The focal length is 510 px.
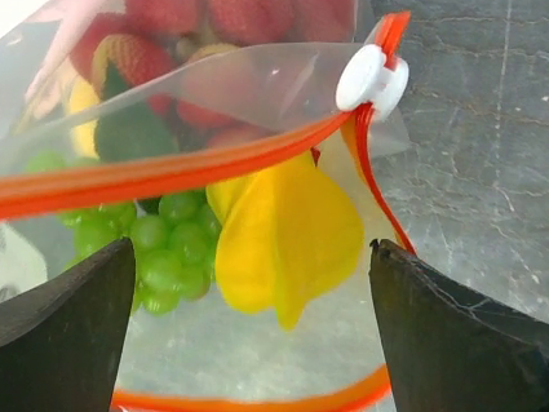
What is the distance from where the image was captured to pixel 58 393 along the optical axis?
0.093m

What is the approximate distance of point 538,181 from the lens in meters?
0.255

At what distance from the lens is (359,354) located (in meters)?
0.316

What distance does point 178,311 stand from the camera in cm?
37.5

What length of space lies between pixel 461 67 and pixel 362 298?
0.143 metres

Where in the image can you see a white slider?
[372,83]

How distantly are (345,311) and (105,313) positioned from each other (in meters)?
0.215

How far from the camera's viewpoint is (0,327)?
82 millimetres

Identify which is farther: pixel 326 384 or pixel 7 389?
pixel 326 384

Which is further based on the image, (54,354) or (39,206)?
(39,206)

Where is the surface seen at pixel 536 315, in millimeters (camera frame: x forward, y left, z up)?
(266, -136, -57)

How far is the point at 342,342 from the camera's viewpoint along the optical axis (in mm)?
319

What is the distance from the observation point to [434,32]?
26.3 centimetres

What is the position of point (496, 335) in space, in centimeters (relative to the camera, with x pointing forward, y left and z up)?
(8.1, -3.5, -2.0)

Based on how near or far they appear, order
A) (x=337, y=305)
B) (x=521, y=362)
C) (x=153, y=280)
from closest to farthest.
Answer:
(x=521, y=362)
(x=153, y=280)
(x=337, y=305)

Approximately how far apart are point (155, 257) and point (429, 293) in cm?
14.3

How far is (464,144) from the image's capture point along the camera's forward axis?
267 millimetres

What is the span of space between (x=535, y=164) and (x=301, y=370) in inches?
7.46
